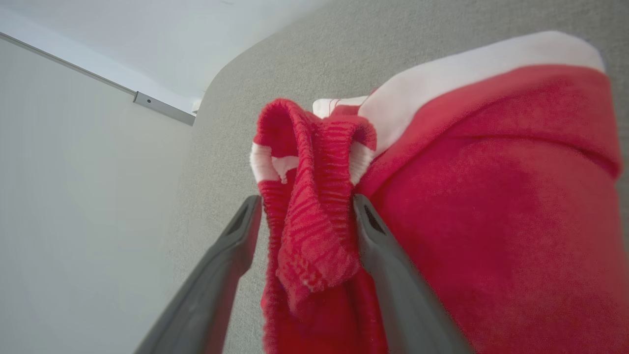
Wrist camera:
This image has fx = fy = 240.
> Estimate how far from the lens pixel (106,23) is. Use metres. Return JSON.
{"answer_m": 0.493}
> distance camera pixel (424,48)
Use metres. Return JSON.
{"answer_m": 0.168}
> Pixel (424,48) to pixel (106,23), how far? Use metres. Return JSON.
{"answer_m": 0.662}
